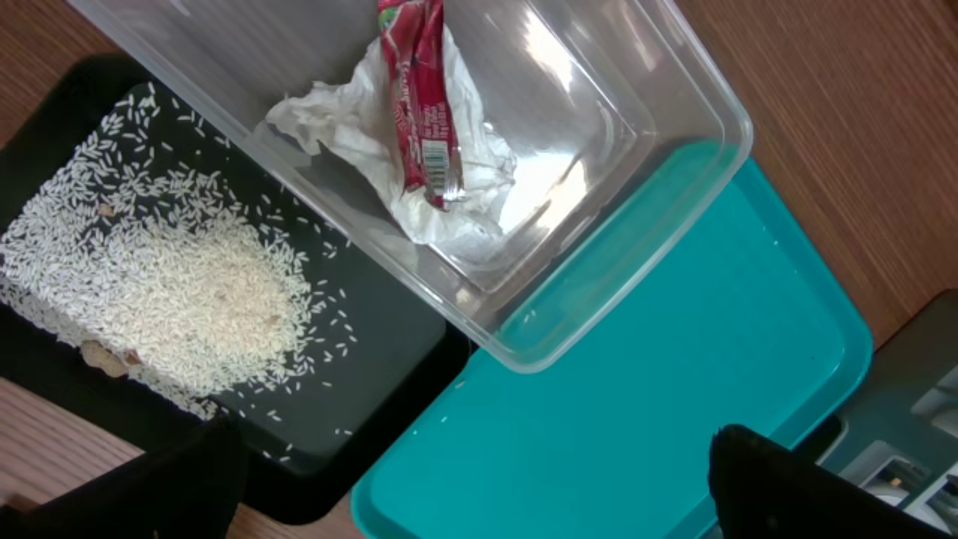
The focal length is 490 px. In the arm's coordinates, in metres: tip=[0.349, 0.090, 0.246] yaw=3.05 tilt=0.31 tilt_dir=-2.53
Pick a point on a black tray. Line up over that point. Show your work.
Black tray: at (391, 379)
Spot straight below the gripper: (396, 234)
Offset right in the image ≈ -0.006 m
Offset up in the image ≈ -0.114 m
Image right, in the arm's axes = (cos(yaw), sin(yaw)) = (cos(3.05), sin(3.05)) = (-0.996, 0.091)
Image up, in the arm's axes = (-sin(yaw), cos(yaw)) = (-0.091, -0.996)
Move = offset right · image right + offset up · image up = -0.006 · (-0.996, 0.091) + (-0.114) · (-0.091, -0.996) = (0.016, 0.113) m
Goal = tip + move = (0.349, 0.090) + (0.016, 0.113) = (0.365, 0.203) m
Length of the move = √(0.016² + 0.113²) = 0.114 m
Lined up to begin with (within 0.02 m)? 0.114 ≥ 0.02, so no
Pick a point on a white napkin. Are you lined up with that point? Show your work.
White napkin: at (340, 117)
Spot straight below the gripper: (396, 234)
Offset right in the image ≈ -0.030 m
Offset up in the image ≈ 0.070 m
Image right, in the arm's axes = (cos(yaw), sin(yaw)) = (cos(3.05), sin(3.05)) = (-0.996, 0.091)
Image up, in the arm's axes = (-sin(yaw), cos(yaw)) = (-0.091, -0.996)
Move = offset right · image right + offset up · image up = -0.030 · (-0.996, 0.091) + 0.070 · (-0.091, -0.996) = (0.024, -0.072) m
Goal = tip + move = (0.349, 0.090) + (0.024, -0.072) = (0.373, 0.018) m
Length of the move = √(0.024² + (-0.072)²) = 0.076 m
Lined up (within 0.02 m)? 0.076 ≥ 0.02, so no
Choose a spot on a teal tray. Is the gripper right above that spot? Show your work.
Teal tray: at (560, 451)
Spot straight below the gripper: (396, 234)
Offset right in the image ≈ 0.132 m
Offset up in the image ≈ -0.195 m
Image right, in the arm's axes = (cos(yaw), sin(yaw)) = (cos(3.05), sin(3.05)) = (-0.996, 0.091)
Image up, in the arm's axes = (-sin(yaw), cos(yaw)) = (-0.091, -0.996)
Move = offset right · image right + offset up · image up = 0.132 · (-0.996, 0.091) + (-0.195) · (-0.091, -0.996) = (-0.114, 0.206) m
Goal = tip + move = (0.349, 0.090) + (-0.114, 0.206) = (0.235, 0.296) m
Length of the move = √((-0.114)² + 0.206²) = 0.235 m
Lined up (within 0.02 m)? 0.235 ≥ 0.02, so no
